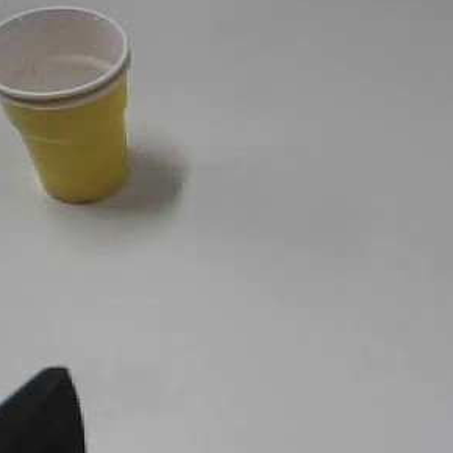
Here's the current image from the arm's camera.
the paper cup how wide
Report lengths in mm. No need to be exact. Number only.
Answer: 57
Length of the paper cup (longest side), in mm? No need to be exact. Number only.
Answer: 95
